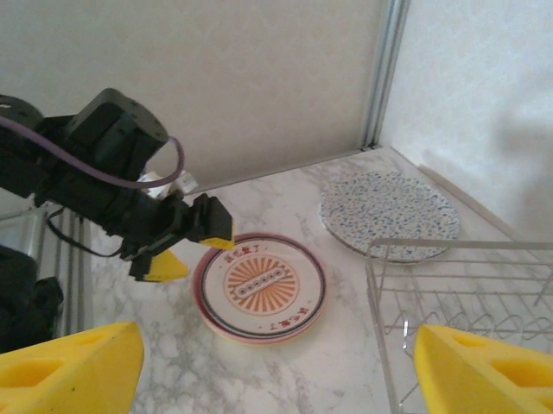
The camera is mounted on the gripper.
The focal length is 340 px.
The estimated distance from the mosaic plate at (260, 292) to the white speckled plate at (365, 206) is 28.4 cm.
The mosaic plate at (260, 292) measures 19.1 cm across.
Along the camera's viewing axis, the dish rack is 52.8 cm out.
